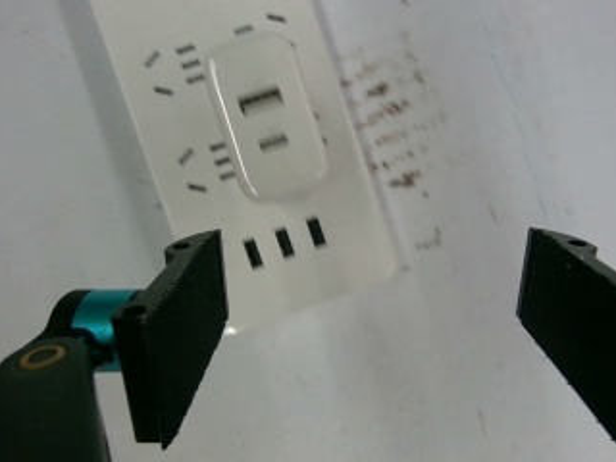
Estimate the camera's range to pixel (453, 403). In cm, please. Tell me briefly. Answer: Pixel (453, 403) is at a depth of 21.0 centimetres.
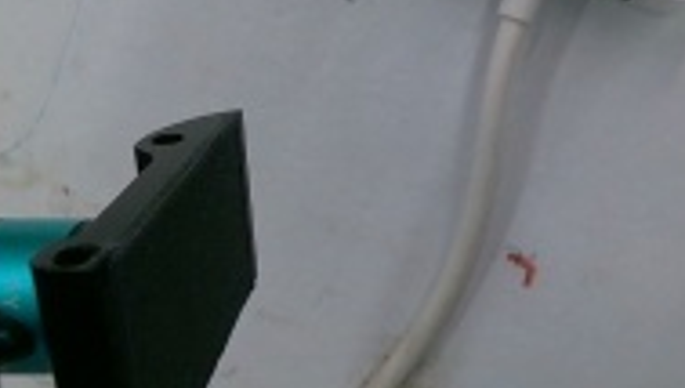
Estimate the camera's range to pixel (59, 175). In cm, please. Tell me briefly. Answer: Pixel (59, 175) is at a depth of 25.4 centimetres.
